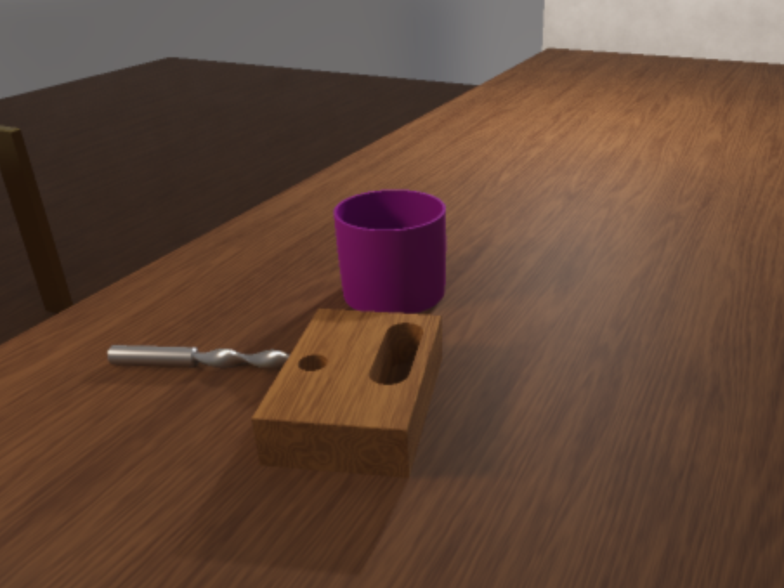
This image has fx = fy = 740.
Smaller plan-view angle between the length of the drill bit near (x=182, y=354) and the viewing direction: 80 deg
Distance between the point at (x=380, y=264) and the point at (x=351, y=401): 140 millimetres
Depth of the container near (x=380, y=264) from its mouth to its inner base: 62 millimetres
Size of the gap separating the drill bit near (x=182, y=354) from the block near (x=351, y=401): 5 millimetres
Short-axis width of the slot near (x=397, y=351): 22 millimetres
